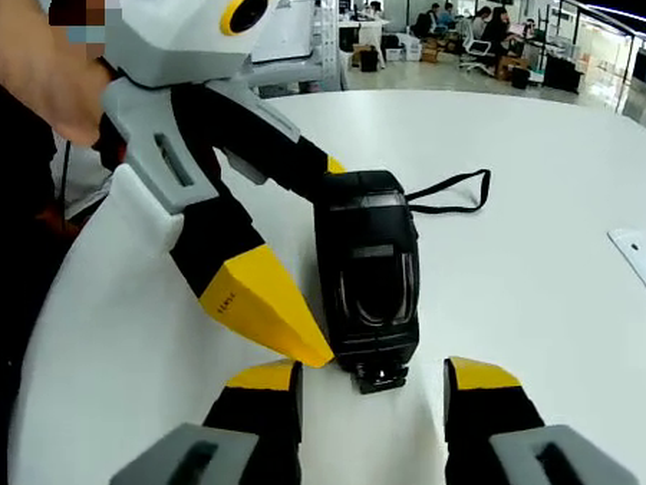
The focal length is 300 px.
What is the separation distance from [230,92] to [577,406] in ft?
0.867

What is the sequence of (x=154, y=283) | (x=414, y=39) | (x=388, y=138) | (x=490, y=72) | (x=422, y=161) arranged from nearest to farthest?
(x=154, y=283)
(x=422, y=161)
(x=388, y=138)
(x=490, y=72)
(x=414, y=39)

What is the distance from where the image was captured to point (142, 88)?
0.319 ft

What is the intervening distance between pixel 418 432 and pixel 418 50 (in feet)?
16.368

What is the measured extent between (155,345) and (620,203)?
473 millimetres

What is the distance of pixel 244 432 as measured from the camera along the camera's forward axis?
0.222ft

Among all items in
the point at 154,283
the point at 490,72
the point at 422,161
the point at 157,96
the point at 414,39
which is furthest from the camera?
the point at 414,39

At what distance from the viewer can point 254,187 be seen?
0.303 meters

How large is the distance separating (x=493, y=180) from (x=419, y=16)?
6.029 m

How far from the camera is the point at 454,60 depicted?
161.33 inches

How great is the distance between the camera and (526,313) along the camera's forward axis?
161 mm

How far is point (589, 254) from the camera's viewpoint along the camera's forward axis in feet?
0.601

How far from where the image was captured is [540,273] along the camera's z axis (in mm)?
181

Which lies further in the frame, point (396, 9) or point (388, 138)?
point (396, 9)

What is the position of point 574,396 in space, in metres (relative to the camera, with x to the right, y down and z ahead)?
(0.138, 0.096, 0.112)

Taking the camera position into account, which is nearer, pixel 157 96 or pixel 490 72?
pixel 157 96

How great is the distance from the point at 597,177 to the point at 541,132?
0.136m

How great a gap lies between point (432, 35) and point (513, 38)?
162.0 cm

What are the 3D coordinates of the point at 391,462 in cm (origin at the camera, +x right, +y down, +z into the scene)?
(2.7, 10.8, 11.6)

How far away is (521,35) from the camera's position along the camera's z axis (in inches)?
128.25

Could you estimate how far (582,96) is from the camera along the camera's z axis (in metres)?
2.925

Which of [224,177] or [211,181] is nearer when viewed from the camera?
[211,181]

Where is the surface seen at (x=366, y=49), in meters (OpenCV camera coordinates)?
(0.506, -2.624, 3.503)
